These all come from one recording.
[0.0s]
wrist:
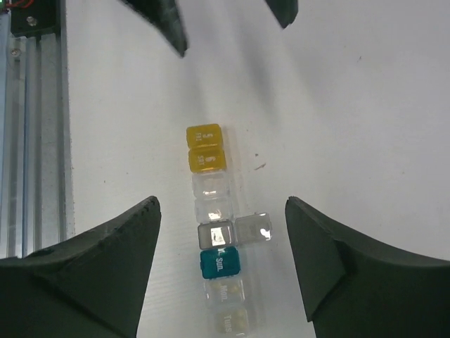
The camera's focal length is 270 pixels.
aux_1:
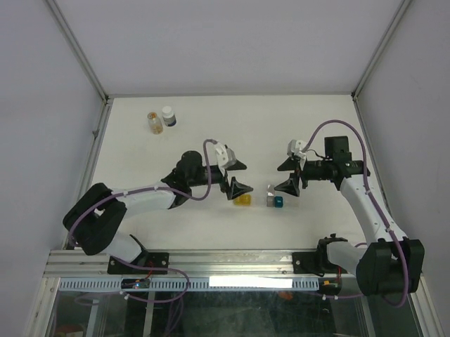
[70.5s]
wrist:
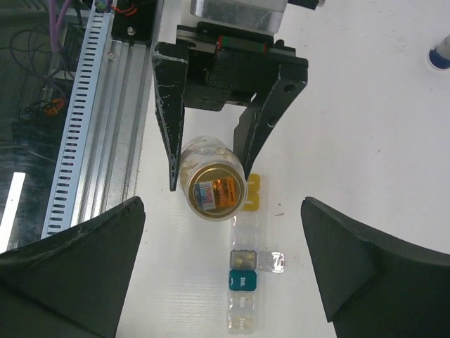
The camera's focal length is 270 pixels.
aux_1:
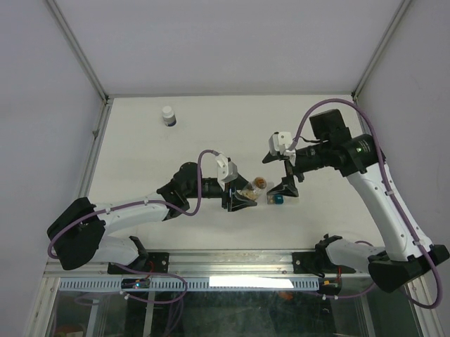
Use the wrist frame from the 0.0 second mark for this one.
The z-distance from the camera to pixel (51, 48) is 41 cm.
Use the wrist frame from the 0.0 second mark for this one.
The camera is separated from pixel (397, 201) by 32 cm.
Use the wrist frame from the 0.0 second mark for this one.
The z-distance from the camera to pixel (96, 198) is 33 cm.
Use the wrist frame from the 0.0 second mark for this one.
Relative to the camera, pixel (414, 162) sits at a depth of 33 cm.
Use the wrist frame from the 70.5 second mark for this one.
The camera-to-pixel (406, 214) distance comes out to 46 cm.
